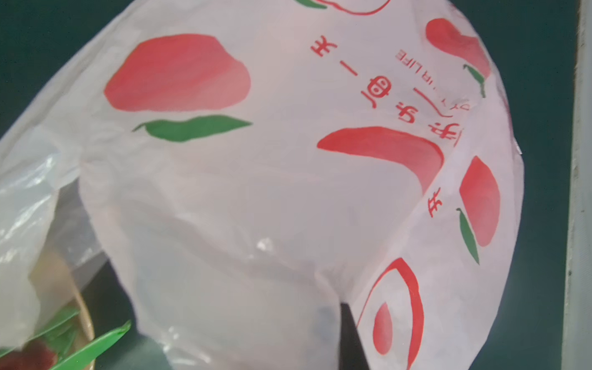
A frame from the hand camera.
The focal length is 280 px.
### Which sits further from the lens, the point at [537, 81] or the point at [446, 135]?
the point at [537, 81]

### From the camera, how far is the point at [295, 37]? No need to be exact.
0.14 m

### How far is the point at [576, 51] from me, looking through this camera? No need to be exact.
0.30 m

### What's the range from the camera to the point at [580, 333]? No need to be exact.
0.35 m

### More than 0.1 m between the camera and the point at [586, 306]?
yes

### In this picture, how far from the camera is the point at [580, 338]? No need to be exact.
0.35 m

